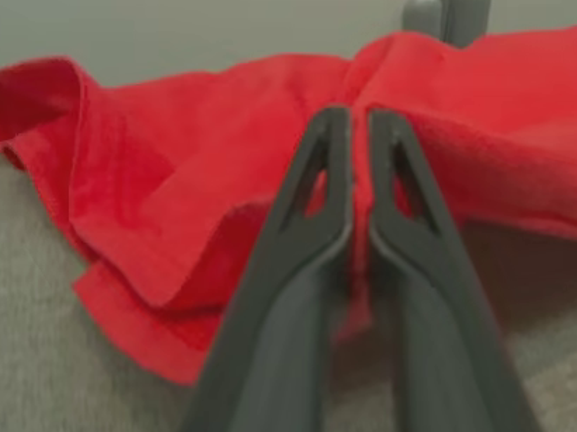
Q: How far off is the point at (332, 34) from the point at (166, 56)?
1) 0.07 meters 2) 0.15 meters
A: 2) 0.15 meters
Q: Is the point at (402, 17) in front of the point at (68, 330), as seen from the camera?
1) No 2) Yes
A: 1) No
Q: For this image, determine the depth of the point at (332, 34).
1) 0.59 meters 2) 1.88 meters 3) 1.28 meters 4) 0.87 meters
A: 1) 0.59 meters
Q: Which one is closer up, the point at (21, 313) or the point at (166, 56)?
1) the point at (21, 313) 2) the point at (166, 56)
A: 1) the point at (21, 313)
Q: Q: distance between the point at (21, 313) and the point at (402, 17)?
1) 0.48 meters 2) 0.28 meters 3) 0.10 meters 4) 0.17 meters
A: 1) 0.48 meters
